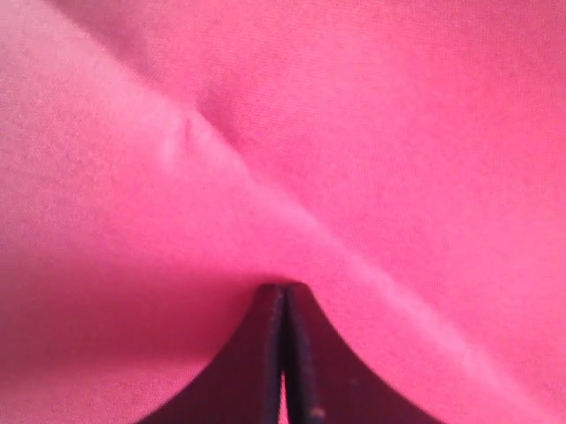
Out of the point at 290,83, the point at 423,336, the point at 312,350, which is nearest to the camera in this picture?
the point at 312,350

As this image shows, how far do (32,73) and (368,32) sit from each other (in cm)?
7.5

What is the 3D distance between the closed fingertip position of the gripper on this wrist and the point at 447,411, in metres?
0.058

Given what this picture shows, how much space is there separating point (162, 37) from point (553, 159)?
10.5cm

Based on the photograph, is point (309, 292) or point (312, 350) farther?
point (309, 292)

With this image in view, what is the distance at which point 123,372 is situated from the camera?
4.40 inches

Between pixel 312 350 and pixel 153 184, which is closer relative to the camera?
pixel 312 350

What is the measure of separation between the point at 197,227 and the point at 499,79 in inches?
3.31

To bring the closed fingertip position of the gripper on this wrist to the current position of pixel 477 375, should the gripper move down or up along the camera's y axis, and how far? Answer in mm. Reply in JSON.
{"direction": "down", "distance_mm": 20}

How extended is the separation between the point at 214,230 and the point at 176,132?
25 mm

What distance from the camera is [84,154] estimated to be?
0.099m

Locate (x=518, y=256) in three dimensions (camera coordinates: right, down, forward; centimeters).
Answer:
(6.7, 1.7, 12.3)

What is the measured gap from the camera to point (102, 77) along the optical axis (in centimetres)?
9.6

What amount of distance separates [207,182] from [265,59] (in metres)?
0.032

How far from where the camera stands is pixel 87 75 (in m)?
0.096

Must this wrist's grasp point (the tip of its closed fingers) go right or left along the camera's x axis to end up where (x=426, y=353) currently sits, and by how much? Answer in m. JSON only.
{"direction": "right", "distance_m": 0.040}

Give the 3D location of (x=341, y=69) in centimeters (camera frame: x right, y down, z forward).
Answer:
(1.4, -3.0, 10.4)

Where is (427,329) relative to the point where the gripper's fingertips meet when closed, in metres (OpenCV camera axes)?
(0.040, 0.004, 0.004)

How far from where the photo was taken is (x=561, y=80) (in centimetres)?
11.3

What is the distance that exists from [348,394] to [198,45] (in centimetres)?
7.7

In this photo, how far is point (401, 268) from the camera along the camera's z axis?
0.118 meters

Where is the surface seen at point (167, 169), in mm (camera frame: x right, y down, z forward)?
(-27, -6, 103)

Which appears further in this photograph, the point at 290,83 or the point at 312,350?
the point at 290,83

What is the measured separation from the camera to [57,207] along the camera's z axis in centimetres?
10.1

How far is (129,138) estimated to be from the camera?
0.100 meters

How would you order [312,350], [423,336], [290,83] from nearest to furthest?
[312,350] < [290,83] < [423,336]

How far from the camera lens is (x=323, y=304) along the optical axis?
0.117 m
